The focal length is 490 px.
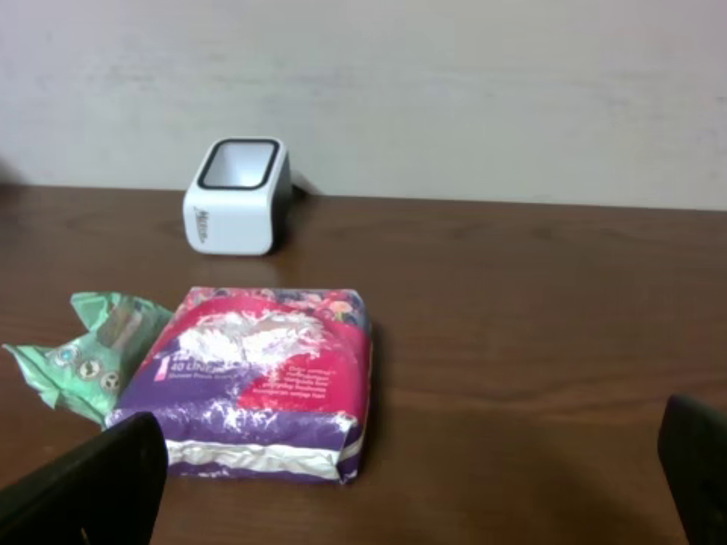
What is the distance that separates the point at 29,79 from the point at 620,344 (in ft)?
2.356

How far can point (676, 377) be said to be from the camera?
0.327 m

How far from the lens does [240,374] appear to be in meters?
0.270

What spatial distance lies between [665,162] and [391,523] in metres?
0.500

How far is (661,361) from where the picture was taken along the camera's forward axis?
34.2cm

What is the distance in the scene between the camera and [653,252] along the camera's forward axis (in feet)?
1.557

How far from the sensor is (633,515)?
246mm

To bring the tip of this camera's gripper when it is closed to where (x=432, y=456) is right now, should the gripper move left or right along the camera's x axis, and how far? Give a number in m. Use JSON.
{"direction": "right", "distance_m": 0.034}

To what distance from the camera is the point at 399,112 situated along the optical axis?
0.560m

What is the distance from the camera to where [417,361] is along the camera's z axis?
35.8 centimetres

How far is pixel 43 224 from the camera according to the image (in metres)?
0.592

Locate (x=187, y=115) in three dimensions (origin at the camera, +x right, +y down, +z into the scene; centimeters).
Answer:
(-21.2, -19.0, 61.1)

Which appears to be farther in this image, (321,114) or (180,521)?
(321,114)

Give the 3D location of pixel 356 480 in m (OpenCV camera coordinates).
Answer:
(-0.003, 0.117, 0.277)

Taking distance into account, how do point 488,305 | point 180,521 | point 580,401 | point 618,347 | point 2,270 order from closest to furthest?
point 180,521 → point 580,401 → point 618,347 → point 488,305 → point 2,270

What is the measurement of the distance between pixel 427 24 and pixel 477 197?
202 mm

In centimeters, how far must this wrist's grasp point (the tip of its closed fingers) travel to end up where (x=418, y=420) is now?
22.6

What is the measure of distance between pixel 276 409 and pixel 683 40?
20.57 inches

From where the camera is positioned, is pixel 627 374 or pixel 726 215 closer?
pixel 627 374

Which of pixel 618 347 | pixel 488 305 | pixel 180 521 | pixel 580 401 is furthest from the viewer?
pixel 488 305

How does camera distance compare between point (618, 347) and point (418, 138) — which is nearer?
point (618, 347)

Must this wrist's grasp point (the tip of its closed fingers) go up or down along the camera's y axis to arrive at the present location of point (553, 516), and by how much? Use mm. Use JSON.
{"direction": "down", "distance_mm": 93}

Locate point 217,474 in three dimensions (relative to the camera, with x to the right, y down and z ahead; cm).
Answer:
(-7.9, 11.0, 27.3)

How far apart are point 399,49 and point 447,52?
52 mm

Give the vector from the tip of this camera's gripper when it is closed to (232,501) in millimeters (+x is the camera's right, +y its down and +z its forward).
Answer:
(-77, 90, 176)

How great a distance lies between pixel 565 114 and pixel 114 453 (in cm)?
55.4

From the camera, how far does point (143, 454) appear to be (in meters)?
0.091
